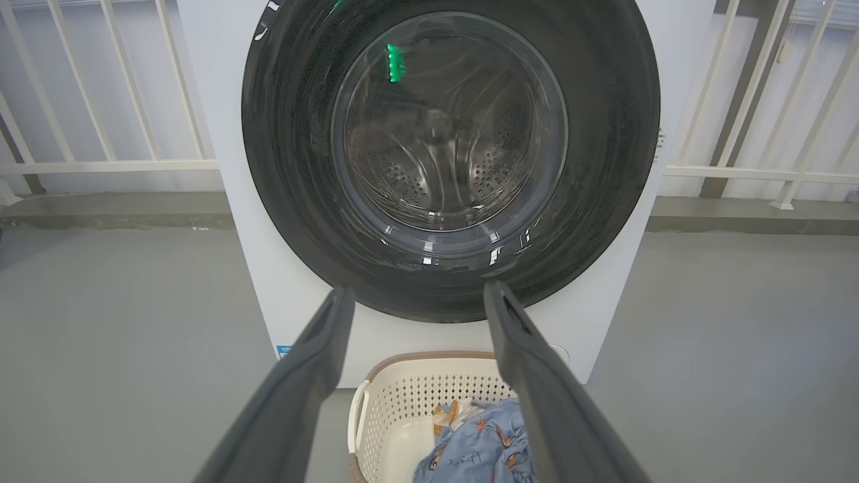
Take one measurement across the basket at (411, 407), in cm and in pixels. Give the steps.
Actual size ≈ 25.1 cm
Opposite edges: (349, 460), (478, 351)
Size in the image = sqrt((478 - 349)^2 + (460 - 351)^2) = 169 px
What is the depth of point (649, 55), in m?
0.330
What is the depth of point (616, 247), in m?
0.489
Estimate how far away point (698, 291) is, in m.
0.943
